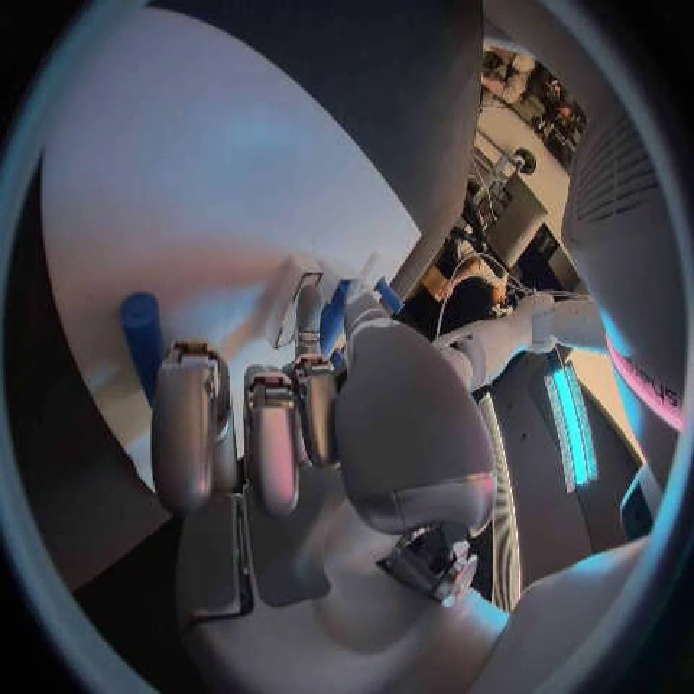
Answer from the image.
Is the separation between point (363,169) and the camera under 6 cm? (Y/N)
N

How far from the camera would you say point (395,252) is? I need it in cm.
25.2 cm

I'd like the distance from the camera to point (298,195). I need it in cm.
8.5 cm

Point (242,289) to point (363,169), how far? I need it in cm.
9.5 cm

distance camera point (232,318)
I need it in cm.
10.1 cm

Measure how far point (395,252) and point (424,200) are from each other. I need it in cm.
7.1 cm

